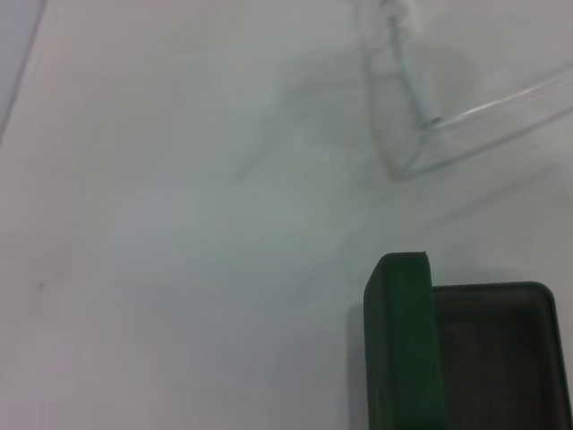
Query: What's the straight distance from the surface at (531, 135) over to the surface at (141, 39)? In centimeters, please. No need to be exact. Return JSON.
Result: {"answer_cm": 26}
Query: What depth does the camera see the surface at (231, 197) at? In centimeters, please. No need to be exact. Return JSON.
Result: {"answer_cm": 32}
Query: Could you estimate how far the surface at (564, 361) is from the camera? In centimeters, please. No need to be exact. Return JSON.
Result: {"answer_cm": 24}
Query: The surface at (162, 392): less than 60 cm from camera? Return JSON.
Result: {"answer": true}
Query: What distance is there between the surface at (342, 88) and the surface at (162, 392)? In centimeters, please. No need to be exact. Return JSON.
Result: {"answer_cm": 20}
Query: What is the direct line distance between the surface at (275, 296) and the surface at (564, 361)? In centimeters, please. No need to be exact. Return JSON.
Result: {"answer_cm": 14}
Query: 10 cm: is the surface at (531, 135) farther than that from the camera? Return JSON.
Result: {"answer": true}
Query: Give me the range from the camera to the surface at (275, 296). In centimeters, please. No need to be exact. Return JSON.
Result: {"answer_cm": 29}
